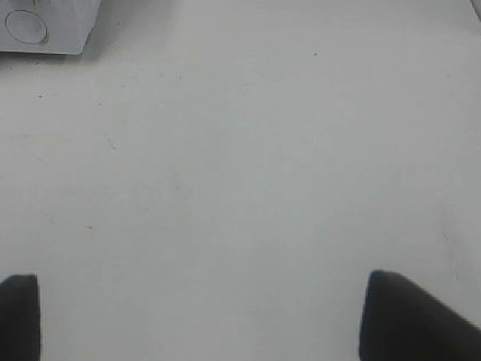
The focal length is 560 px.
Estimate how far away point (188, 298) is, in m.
0.383
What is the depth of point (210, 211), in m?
0.430
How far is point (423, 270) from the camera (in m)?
0.400
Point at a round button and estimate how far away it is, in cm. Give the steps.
Location: (26, 26)
Edges: (6, 26), (45, 26)
Apparent size = 45 - 6 = 39 px
True size ≈ 3.5 cm
Depth = focal length * true size / apparent size = 560 * 3.5 / 39 = 50.3 cm
